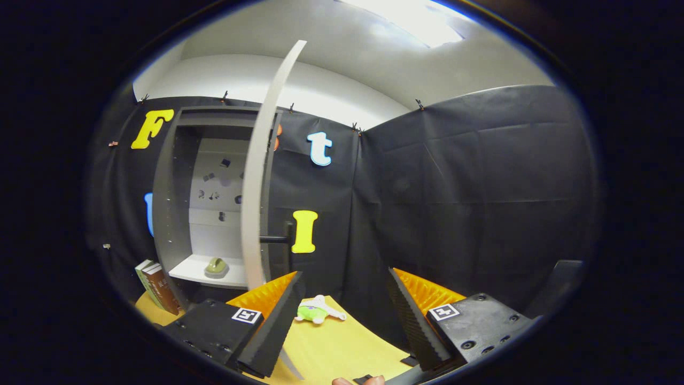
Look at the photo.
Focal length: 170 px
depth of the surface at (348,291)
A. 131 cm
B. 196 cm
A
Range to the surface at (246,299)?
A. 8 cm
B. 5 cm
A
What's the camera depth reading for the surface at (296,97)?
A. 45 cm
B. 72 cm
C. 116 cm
C
